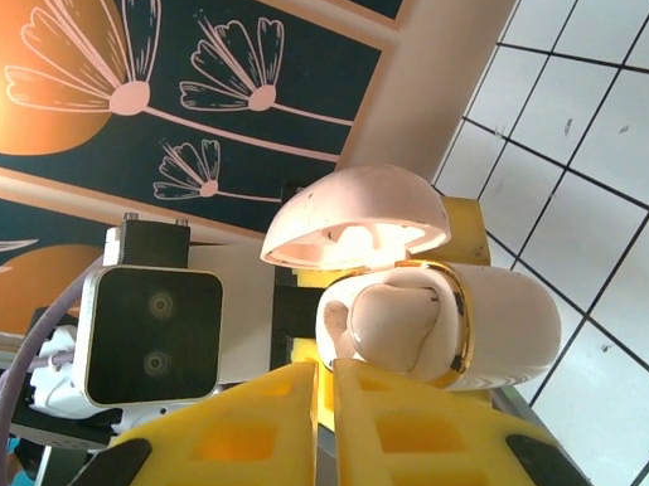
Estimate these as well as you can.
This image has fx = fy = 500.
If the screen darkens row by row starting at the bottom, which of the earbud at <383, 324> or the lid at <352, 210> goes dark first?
The earbud

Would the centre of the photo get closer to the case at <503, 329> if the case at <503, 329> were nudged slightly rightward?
No

